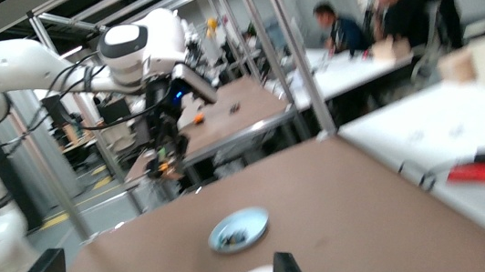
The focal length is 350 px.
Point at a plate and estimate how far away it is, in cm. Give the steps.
Location: (241, 229)
Endpoints: (210, 245), (267, 217)
Span in the image = √((267 − 210)² + (245 − 217)²) = 64 px
True span ≈ 18.9 cm
Depth = focal length × true span ÷ span in the image = 350 × 18.9 ÷ 64 = 103.4 cm
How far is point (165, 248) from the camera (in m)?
1.167
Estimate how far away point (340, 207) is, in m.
0.941
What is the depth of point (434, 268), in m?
0.636
